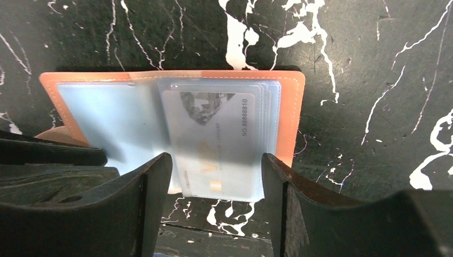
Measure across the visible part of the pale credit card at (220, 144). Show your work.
Actual span ≈ 5.6 cm
Endpoints: (172, 146), (255, 143)
Span in the image = √((255 - 172)² + (146 - 143)²) = 83 px
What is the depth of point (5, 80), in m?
0.152
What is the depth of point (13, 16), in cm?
12.8
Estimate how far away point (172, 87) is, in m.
0.132
